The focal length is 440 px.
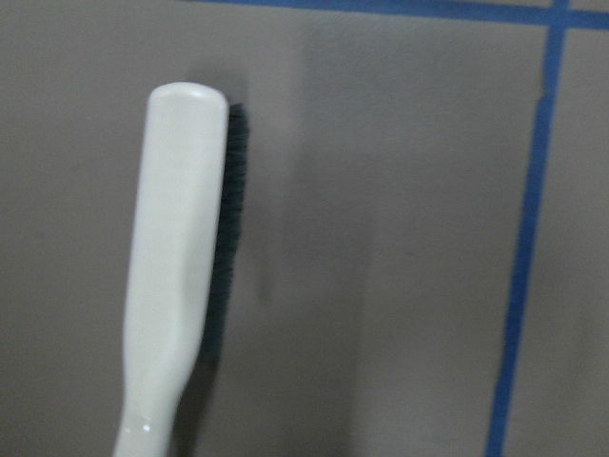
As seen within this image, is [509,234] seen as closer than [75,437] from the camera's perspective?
Yes

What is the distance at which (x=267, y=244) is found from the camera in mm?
274

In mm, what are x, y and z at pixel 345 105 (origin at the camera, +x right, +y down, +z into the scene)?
(25, -74, 269)

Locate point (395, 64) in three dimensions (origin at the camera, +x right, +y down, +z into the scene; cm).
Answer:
(5.4, -9.8, 26.6)

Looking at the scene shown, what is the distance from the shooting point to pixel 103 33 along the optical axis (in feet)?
0.91

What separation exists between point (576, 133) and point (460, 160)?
2.71 inches

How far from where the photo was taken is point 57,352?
0.29 metres

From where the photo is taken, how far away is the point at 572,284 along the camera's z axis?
262mm

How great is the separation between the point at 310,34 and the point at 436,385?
8.96 inches

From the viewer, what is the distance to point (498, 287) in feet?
0.87

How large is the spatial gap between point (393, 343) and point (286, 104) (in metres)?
0.16

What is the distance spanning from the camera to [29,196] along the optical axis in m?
0.28

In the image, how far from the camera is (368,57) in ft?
0.88

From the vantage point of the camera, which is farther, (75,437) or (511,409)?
(75,437)

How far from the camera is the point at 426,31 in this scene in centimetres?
26.3

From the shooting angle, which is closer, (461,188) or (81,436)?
(461,188)

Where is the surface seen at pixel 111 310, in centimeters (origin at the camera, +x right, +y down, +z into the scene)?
(-12.5, 5.4, 28.3)

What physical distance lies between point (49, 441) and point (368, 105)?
0.981 ft

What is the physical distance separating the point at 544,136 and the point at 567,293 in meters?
0.09

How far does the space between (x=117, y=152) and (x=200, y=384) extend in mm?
156

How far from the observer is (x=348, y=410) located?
0.27 metres
